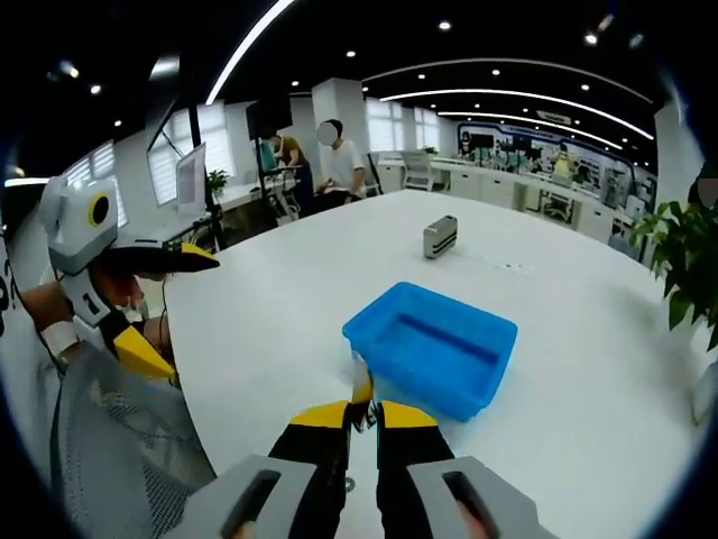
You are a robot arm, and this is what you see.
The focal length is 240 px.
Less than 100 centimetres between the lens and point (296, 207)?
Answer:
No.
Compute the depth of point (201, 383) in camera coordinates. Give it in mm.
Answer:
Approximately 247 millimetres.
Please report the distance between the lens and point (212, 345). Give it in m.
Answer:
Approximately 0.309 metres.
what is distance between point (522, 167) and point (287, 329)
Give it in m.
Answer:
They're about 4.923 metres apart.
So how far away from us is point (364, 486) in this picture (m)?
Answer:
0.152 metres.
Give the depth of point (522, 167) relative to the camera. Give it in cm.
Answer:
About 334.8 centimetres from the camera.
